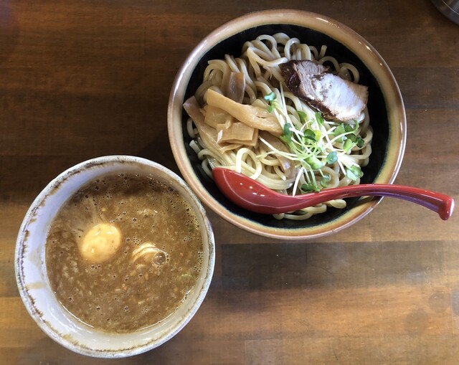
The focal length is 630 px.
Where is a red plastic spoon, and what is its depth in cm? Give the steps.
Position in the image: (285, 204)
Edge pixels: (221, 191), (453, 201)
Span in the image = √((453 − 221)² + (201 − 191)²) = 232 px
Real span ≈ 19.8 cm
Depth = focal length × real span ÷ span in the image = 630 × 19.8 ÷ 232 = 53.8 cm
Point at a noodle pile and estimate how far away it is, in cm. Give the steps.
Position in the image: (291, 130)
Edge pixels: (208, 63), (357, 183)
Span in the image = √((357 − 208)² + (183 − 63)²) = 191 px
Real span ≈ 17.2 cm
Depth = focal length × real span ÷ span in the image = 630 × 17.2 ÷ 191 = 56.7 cm
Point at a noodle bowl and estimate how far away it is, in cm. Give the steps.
Position in the image: (337, 59)
Edge pixels: (178, 74), (399, 164)
Span in the image = √((399 − 178)² + (164 − 74)²) = 239 px
Real span ≈ 21.1 cm
Depth = focal length × real span ÷ span in the image = 630 × 21.1 ÷ 239 = 55.6 cm
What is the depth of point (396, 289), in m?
0.598
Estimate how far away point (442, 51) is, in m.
0.634
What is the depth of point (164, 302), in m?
0.527
